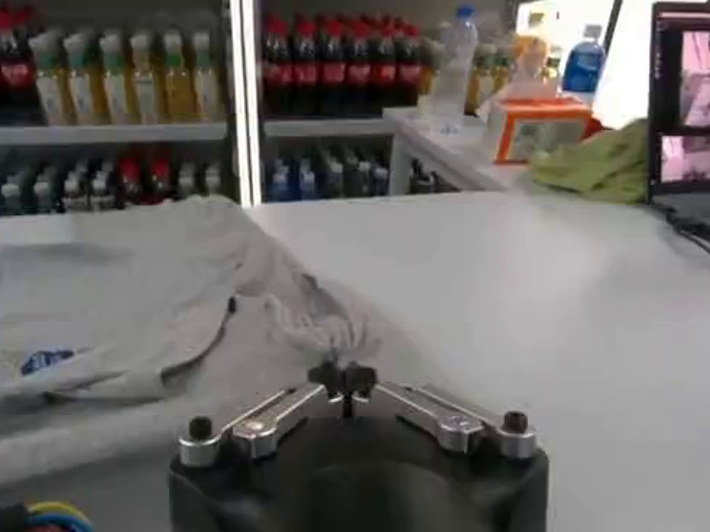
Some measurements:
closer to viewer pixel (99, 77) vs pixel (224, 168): pixel (99, 77)
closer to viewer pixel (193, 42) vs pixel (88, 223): pixel (88, 223)
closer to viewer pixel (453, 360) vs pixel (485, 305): pixel (453, 360)
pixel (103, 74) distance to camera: 1.127 m
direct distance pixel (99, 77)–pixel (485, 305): 1.131 m
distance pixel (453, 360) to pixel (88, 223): 0.400 m
